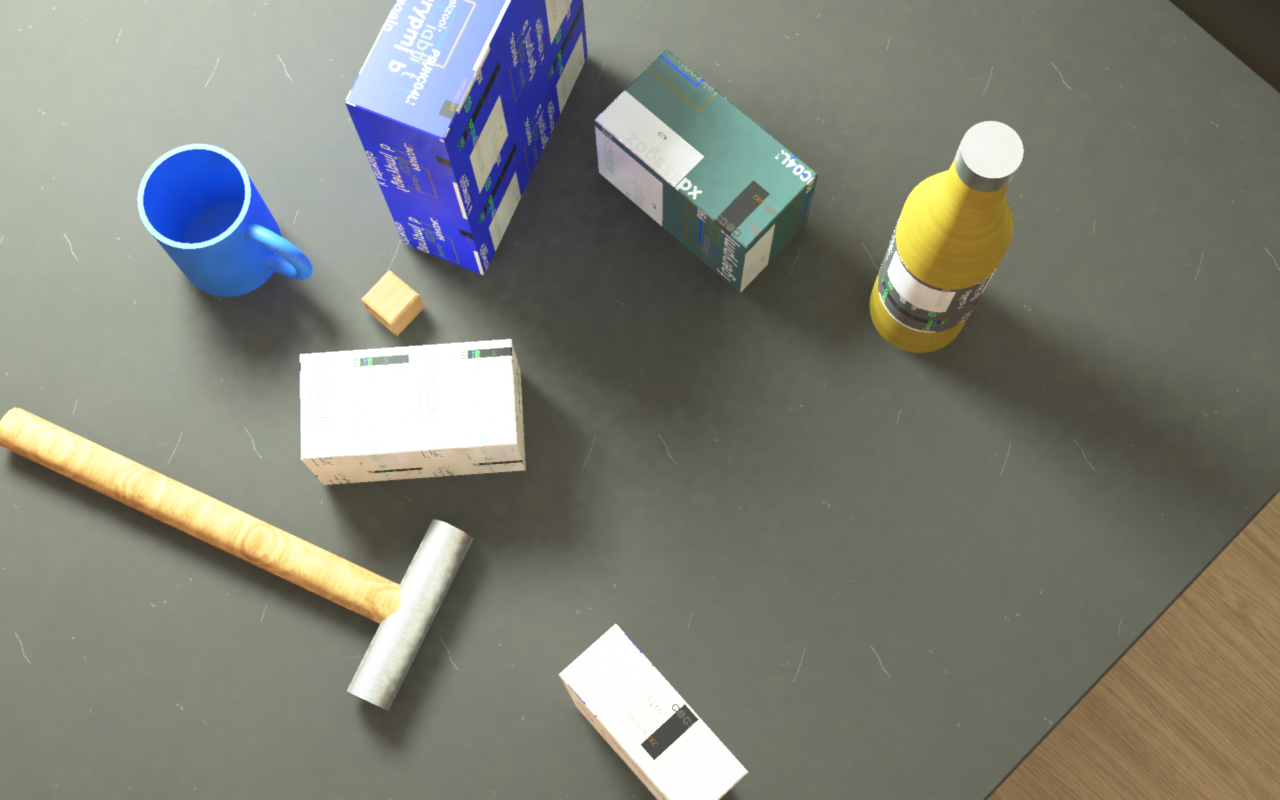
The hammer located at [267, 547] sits 93.6 cm from the camera.
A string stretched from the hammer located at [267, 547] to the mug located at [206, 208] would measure 23.0 cm.
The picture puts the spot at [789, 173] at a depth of 94.0 cm.
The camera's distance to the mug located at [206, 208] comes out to 101.8 cm.
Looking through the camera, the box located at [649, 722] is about 75.8 cm away.
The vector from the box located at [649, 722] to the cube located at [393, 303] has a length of 34.0 cm.
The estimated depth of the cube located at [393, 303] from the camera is 97.7 cm.
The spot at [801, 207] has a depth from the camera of 96.8 cm.
